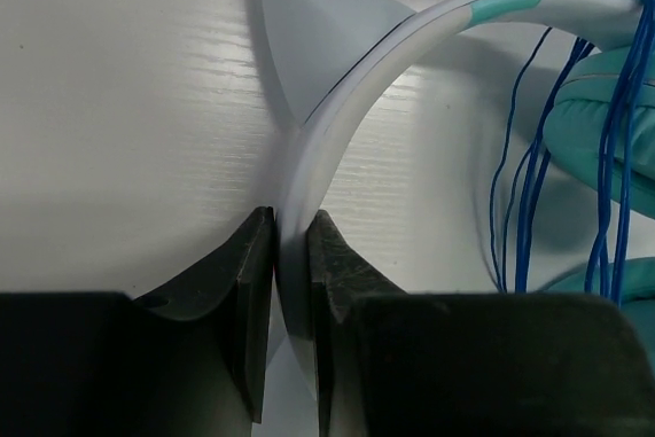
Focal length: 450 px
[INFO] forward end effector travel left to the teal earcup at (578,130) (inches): 0.6
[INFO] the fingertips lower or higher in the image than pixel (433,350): higher
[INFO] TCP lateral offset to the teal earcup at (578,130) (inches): right: 3.5
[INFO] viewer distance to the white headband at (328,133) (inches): 4.7
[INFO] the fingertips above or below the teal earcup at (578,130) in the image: below
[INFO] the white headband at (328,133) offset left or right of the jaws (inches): right: 0.4
